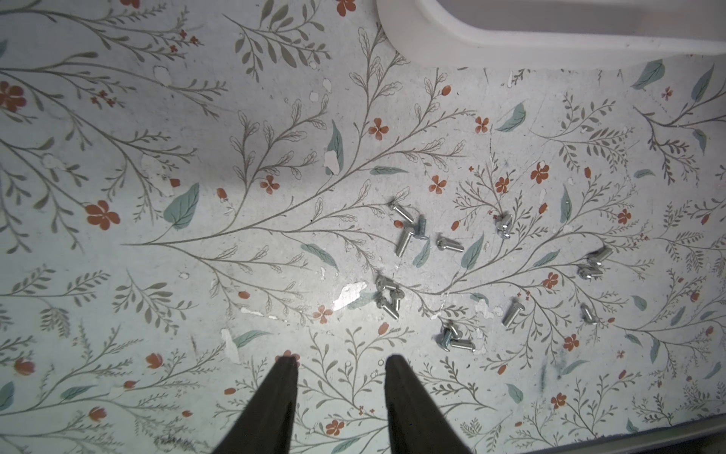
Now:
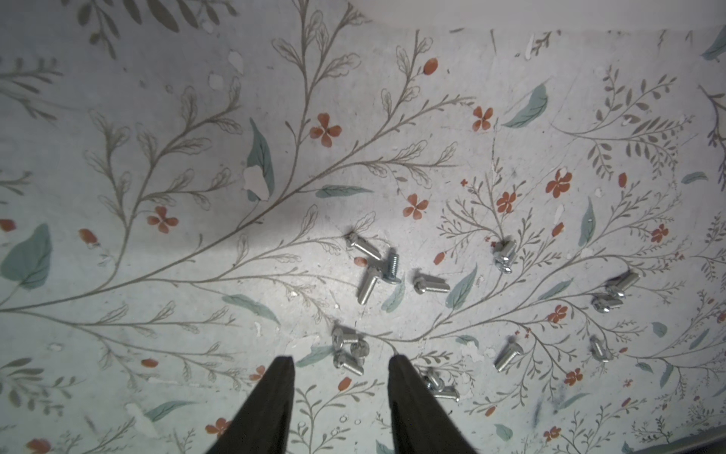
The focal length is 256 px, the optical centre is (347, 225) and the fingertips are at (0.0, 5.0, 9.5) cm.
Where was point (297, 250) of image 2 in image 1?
[355, 212]
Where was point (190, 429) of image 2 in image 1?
[263, 358]
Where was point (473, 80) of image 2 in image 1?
[474, 99]
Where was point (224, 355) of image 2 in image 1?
[297, 293]
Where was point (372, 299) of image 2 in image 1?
[406, 255]
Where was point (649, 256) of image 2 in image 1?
[619, 235]
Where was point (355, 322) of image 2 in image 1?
[393, 274]
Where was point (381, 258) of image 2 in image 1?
[413, 222]
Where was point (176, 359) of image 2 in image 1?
[263, 293]
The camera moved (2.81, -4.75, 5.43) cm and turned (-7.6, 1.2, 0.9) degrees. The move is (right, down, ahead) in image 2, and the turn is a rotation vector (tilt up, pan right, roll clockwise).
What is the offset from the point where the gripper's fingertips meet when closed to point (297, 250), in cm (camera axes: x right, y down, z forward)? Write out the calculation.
Same point in image 1: (355, 212)
Lens distortion: small
With the camera's turn undone = (355, 212) rotated by (7.6, -1.2, -0.9) degrees = (349, 177)
Shift in y = 177 − 250 = -73 px
Pixels from centre = 177 − 225 = -48 px
Depth = (focal length × move down − pixels from centre × move ahead) / shift = (256 × (-4.75) − (-48) × 5.43) / (-73) = (-1216 − (-260.64)) / (-73) = -955.36 / (-73) = 13.1 cm
Right of the camera = (x − centre x) × depth / focal length = (297 − 347) × 13.1 / 256 = -2.6 cm
Down from the camera = (y − centre y) × depth / focal length = (250 − 225) × 13.1 / 256 = 1.3 cm
From the fingertips = (right, down, depth) − fingertips = (-2.6, 1.3, 13.1) − (0.0, 5.0, 9.5) = (-2.6, -3.7, 3.6) cm
Would closing now pinch that exact spot? no
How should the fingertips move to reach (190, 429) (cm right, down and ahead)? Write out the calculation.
Same point in image 1: (263, 358)
Lens distortion: small
With the camera's turn undone = (263, 358) rotated by (7.6, -1.2, -0.9) degrees = (264, 319)
Shift in y = 319 − 429 = -110 px
Pixels from centre = 319 − 225 = 94 px
Depth = (focal length × move down − pixels from centre × move ahead) / shift = (256 × (-4.75) − 94 × 5.43) / (-110) = (-1216 − 510.42) / (-110) = -1726.42 / (-110) = 15.7 cm
Right of the camera ≈ -9.6 cm
Down from the camera ≈ 11.8 cm
From the fingertips = (right, down, depth) − fingertips = (-9.6, 11.8, 15.7) − (0.0, 5.0, 9.5) = (-9.6, 6.8, 6.2) cm
Would closing now pinch that exact spot? no
